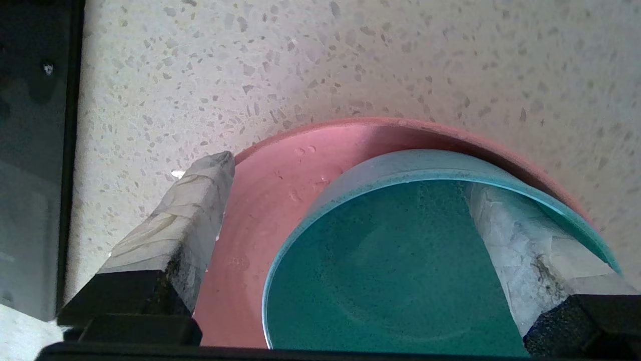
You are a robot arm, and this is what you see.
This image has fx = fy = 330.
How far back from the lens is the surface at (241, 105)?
144 mm
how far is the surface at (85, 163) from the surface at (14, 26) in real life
63 mm
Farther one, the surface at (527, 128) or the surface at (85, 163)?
the surface at (85, 163)
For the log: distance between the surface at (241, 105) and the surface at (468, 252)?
120 mm
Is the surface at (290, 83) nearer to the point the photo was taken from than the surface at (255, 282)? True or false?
true
